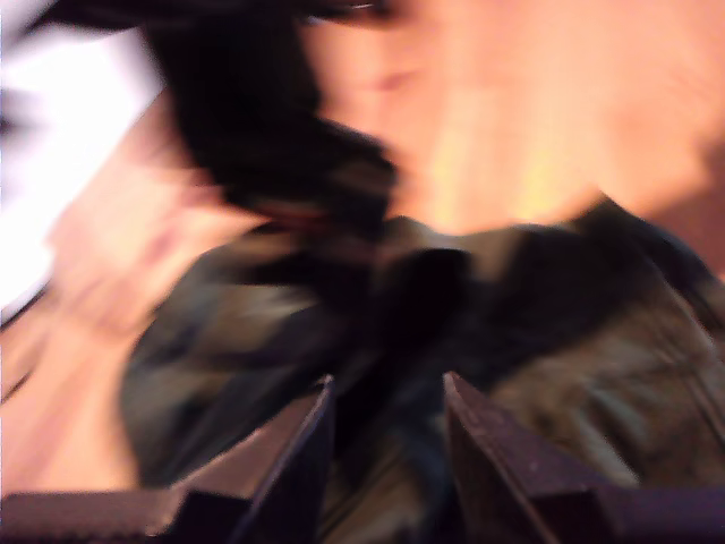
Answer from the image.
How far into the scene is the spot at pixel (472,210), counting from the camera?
30.5 centimeters
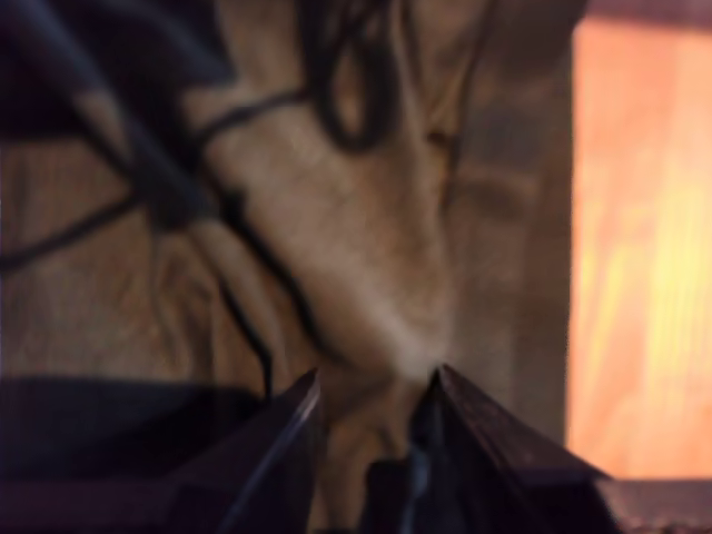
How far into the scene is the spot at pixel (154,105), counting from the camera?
14.6 centimeters
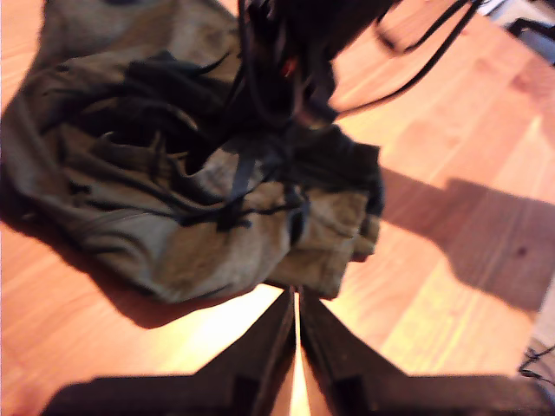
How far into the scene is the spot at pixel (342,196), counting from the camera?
30.2 centimeters
